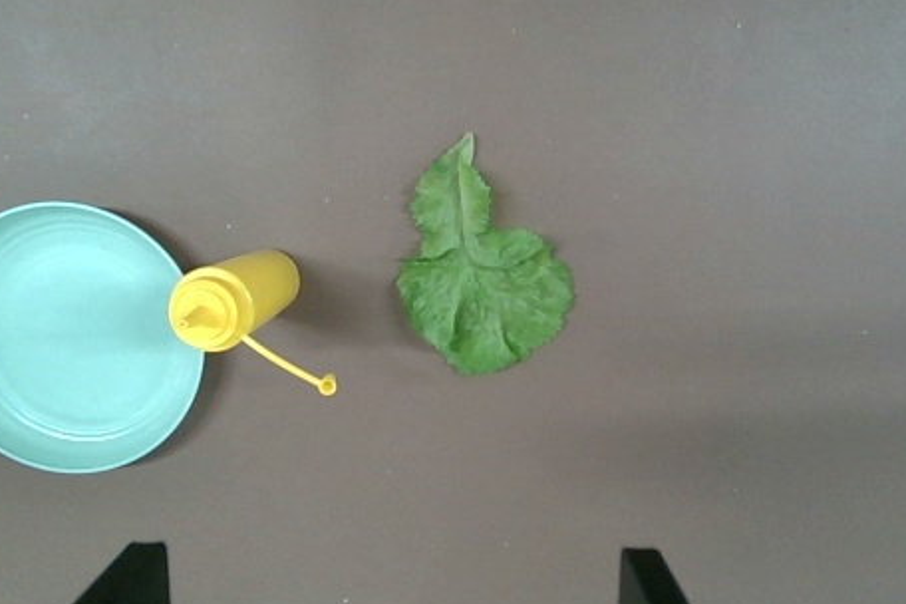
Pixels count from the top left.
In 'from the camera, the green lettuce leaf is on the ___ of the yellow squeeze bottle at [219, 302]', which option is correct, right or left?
right
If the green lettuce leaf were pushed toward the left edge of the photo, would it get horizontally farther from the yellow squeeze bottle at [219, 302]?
no
